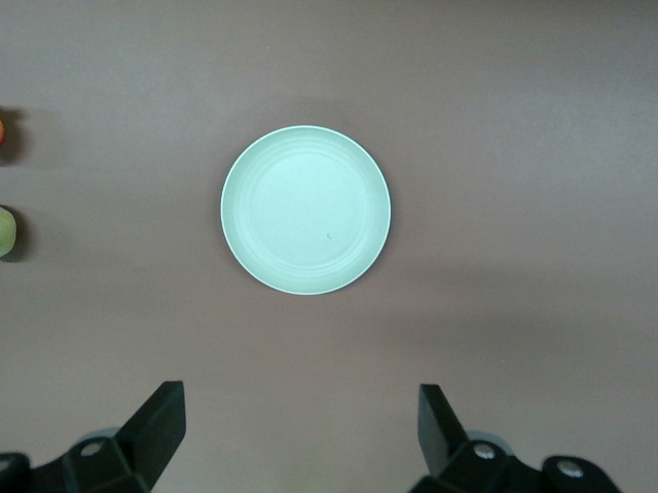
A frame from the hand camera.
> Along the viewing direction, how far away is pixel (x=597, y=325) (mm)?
575 mm
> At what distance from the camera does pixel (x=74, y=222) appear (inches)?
22.1 in
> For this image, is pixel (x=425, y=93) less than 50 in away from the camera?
yes
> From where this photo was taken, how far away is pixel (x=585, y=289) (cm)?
56.7 cm
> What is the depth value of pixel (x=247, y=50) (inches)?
20.4 in
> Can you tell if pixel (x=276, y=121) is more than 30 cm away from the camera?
yes
